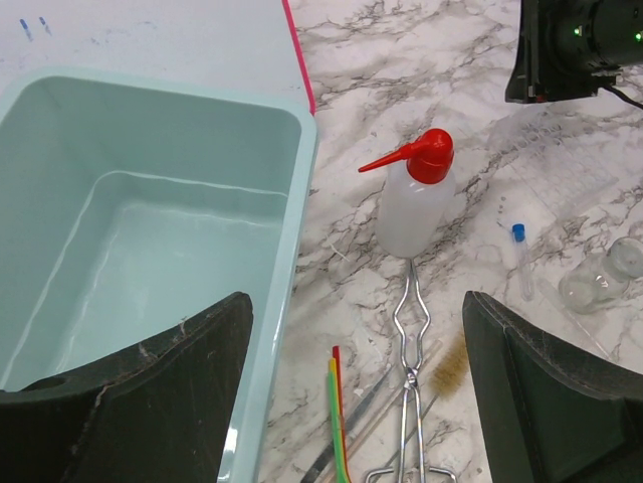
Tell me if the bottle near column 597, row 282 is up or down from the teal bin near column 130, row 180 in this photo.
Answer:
down
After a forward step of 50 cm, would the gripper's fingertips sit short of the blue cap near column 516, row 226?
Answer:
no
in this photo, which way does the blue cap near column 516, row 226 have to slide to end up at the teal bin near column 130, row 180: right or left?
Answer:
left
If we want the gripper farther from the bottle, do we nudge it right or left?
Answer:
left
